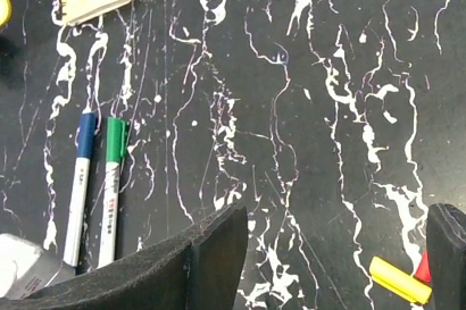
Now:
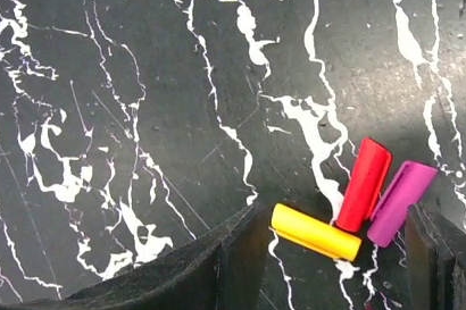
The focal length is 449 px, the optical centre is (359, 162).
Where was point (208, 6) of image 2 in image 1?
[345, 124]
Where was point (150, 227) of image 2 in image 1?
[285, 267]
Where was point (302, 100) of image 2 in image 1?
[400, 188]
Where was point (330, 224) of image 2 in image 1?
[410, 275]
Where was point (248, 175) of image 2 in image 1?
[357, 236]
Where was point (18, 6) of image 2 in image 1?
[232, 119]
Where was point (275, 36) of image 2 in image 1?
[386, 145]
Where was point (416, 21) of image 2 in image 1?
out of view
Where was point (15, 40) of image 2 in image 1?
[226, 139]
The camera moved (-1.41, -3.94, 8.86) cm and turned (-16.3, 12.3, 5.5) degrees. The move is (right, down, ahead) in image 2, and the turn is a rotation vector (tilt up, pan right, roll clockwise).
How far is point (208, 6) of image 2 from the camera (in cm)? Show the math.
Match in image 1: (345, 124)
Lens distortion: small
Corrected for the turn = (345, 124) rotated by (16.3, -12.3, -5.5) degrees = (231, -9)
Disparity in x = 231 - 208 = 23 px
Pixels from centre = 231 - 359 = -128 px
Depth = (focal length * move right - pixels from centre * move ahead) / disparity = (449 * (-1.41) - (-128) * 8.86) / 23 = (-633.09 - (-1134.08)) / 23 = 500.99 / 23 = 21.8 cm
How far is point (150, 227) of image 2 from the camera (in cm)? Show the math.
Match in image 1: (285, 267)
Lens distortion: small
Corrected for the turn = (285, 267) rotated by (16.3, -12.3, -5.5) degrees = (189, 151)
Disparity in y = 151 - 227 = -76 px
Pixels from centre = 151 - 162 = -11 px
Depth = (focal length * move down - pixels from centre * move ahead) / disparity = (449 * (-3.94) - (-11) * 8.86) / (-76) = (-1769.06 - (-97.46)) / (-76) = -1671.6 / (-76) = 22.0 cm
